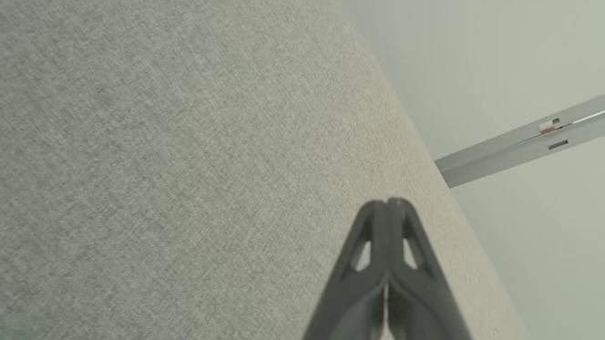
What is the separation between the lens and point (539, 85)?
70.2cm

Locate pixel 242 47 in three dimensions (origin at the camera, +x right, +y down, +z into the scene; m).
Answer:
(-0.034, -0.071, 0.268)

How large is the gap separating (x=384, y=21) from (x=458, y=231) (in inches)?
16.21

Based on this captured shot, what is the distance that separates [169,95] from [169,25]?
0.131 feet

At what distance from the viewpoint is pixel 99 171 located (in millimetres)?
177

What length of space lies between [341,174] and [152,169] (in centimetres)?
13.7

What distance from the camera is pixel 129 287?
0.172m

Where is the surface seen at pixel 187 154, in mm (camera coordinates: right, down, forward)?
(-51, -7, 210)

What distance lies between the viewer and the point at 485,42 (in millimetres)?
695

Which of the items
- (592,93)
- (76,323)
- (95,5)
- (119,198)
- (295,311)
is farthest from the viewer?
(592,93)

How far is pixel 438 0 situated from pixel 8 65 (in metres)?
0.651

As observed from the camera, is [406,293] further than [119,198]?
No

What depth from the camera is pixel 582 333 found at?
3.071ft

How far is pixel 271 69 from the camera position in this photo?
0.281m

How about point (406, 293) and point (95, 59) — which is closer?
point (406, 293)

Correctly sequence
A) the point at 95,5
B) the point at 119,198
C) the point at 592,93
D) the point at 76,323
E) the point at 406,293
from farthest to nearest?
the point at 592,93 > the point at 95,5 > the point at 119,198 > the point at 76,323 > the point at 406,293

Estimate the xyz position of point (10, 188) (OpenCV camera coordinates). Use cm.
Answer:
(-9.3, 0.6, 15.5)

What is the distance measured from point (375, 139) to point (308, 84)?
85 millimetres

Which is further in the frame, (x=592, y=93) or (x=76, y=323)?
(x=592, y=93)

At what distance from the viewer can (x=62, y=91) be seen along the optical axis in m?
0.177

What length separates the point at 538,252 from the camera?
869 mm

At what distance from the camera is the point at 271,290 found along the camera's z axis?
0.220m

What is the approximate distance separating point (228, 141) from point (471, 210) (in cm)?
75.4
